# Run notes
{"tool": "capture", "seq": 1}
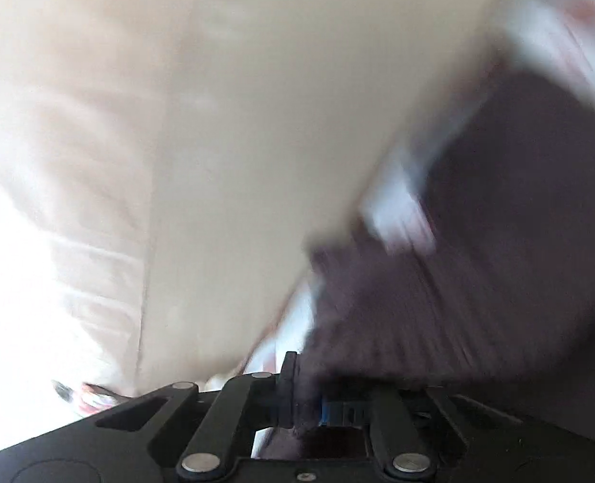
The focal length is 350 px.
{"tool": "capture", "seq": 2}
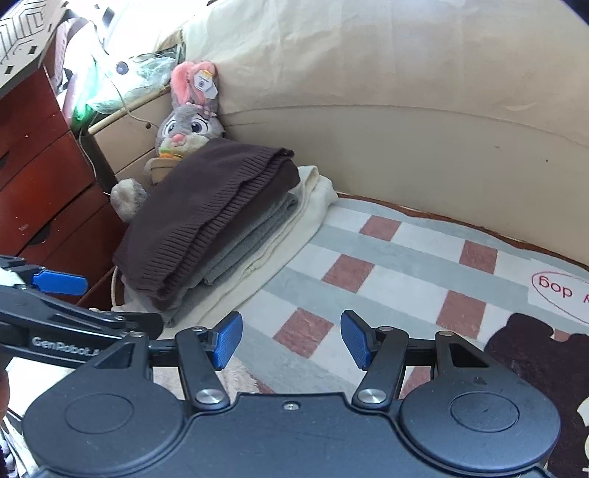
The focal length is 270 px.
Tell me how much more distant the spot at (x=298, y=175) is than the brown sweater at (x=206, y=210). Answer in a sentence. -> It's 8.0 centimetres farther away.
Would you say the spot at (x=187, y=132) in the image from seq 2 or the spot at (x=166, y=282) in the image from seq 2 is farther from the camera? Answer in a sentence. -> The spot at (x=187, y=132) in the image from seq 2 is farther.
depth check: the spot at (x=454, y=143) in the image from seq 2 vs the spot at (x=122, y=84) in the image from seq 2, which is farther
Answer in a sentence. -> That's the spot at (x=122, y=84) in the image from seq 2.
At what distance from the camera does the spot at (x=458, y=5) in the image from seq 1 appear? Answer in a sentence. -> The spot at (x=458, y=5) in the image from seq 1 sits about 24.5 centimetres away.
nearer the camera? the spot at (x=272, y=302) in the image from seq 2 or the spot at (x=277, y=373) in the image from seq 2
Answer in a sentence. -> The spot at (x=277, y=373) in the image from seq 2 is closer to the camera.
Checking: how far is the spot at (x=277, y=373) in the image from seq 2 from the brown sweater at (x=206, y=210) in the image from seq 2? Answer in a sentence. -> They're about 28.2 centimetres apart.
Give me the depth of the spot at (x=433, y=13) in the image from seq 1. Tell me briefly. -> About 25.5 centimetres.
